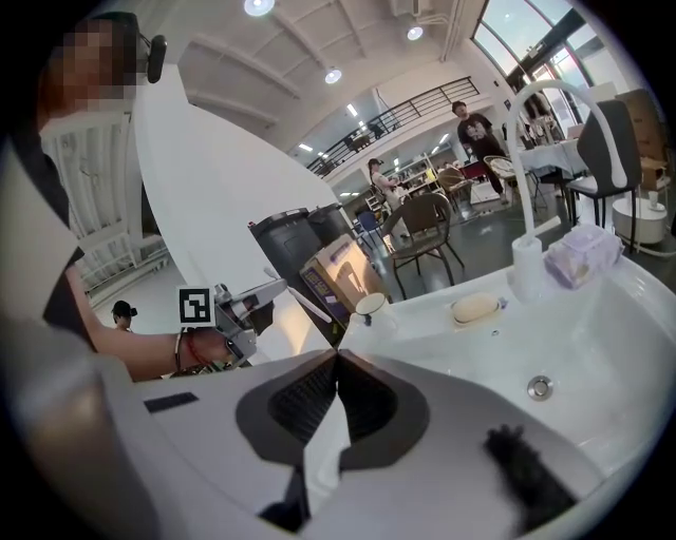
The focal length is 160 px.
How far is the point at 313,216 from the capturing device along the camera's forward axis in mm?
1331

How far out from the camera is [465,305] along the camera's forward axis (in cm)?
28.2

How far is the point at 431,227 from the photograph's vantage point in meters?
1.099

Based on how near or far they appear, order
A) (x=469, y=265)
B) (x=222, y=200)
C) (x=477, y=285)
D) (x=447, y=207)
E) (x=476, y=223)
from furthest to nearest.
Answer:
(x=476, y=223), (x=469, y=265), (x=447, y=207), (x=222, y=200), (x=477, y=285)

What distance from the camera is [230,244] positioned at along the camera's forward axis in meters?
0.467

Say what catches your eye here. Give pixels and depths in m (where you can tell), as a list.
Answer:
- cup (369, 306): 0.352 m
- toothbrush (311, 308)

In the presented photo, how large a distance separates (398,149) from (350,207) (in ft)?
8.956

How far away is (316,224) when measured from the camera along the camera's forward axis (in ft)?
4.393

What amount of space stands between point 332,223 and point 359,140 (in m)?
5.243

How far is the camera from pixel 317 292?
90.2 centimetres

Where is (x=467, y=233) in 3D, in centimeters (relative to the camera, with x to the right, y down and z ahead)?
(161.0, -44.5, 168.6)

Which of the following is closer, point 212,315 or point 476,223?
point 212,315

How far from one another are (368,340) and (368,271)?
93.5cm

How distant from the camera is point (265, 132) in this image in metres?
3.953

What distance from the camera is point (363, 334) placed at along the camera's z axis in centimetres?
38.8

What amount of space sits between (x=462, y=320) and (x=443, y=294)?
3.56 inches

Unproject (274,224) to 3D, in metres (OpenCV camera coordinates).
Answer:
(-0.387, -0.260, 0.871)
